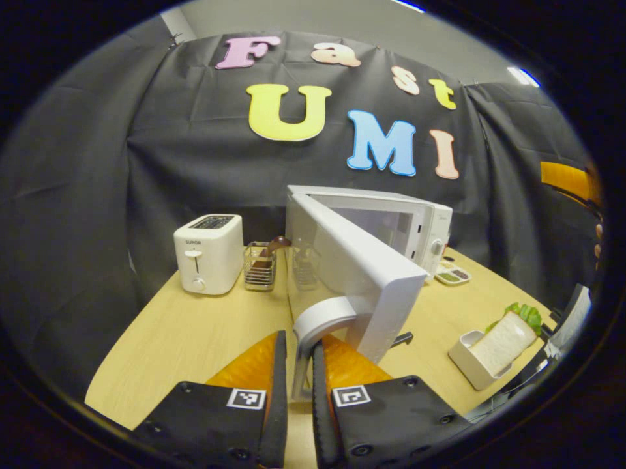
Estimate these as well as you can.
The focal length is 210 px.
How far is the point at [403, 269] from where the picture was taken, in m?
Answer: 0.112 m
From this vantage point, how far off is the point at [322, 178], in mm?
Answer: 809 mm
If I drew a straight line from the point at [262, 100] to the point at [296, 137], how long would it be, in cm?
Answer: 23.4 cm
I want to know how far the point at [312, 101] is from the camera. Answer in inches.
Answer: 27.7 in
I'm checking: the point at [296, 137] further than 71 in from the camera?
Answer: no
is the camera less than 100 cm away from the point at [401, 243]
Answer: yes
